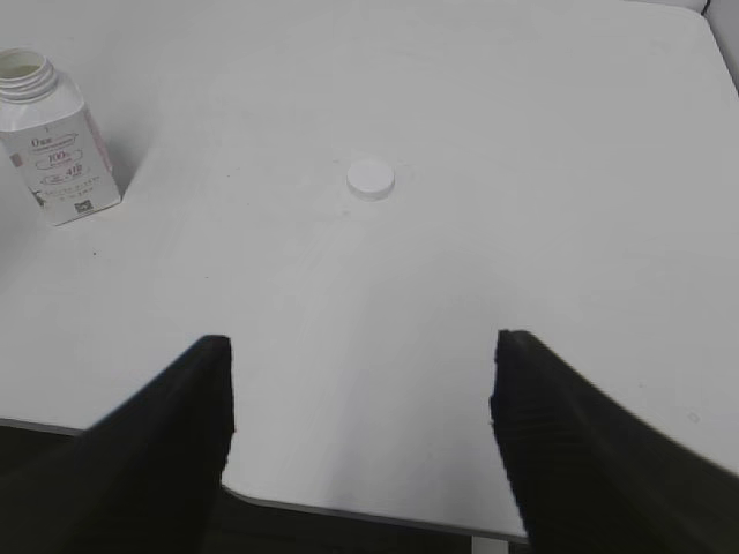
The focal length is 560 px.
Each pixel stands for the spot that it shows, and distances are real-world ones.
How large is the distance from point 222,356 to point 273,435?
0.836ft

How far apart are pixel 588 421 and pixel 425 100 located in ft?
1.609

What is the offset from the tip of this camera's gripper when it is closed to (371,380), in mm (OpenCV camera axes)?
(0, 56, 248)

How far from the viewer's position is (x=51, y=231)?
42.8 cm

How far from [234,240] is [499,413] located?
0.345 m

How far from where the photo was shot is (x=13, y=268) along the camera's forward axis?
40.6cm

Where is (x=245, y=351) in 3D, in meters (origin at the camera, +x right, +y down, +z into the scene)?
(-0.085, 0.064, 0.378)

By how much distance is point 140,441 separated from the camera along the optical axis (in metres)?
0.079

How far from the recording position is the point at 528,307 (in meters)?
0.409

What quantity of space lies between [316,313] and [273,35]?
33.7 cm

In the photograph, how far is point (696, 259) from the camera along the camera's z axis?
0.444m

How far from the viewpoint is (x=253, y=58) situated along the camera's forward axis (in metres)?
0.567

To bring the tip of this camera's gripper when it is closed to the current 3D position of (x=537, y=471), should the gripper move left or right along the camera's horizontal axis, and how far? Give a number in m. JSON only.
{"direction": "right", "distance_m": 0.029}

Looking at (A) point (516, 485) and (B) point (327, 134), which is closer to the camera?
(A) point (516, 485)

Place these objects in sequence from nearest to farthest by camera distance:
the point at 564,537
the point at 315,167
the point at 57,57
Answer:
the point at 564,537 < the point at 315,167 < the point at 57,57

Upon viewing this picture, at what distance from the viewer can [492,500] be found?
32.9 centimetres

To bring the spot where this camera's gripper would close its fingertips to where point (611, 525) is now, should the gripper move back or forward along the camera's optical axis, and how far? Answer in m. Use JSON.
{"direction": "back", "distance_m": 0.051}

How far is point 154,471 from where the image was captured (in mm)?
79

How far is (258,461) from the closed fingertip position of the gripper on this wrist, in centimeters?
24.4

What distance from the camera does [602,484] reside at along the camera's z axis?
7.3cm

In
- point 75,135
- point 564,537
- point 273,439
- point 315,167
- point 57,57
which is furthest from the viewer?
point 57,57

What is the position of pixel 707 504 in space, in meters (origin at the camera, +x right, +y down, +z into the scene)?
(0.037, 0.028, 0.063)

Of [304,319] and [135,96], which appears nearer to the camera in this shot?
[304,319]

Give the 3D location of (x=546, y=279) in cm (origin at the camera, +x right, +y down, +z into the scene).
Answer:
(13.0, 1.8, 42.4)

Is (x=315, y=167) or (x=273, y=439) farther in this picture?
(x=315, y=167)

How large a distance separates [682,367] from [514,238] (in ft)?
0.479

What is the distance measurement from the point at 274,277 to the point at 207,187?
107 millimetres
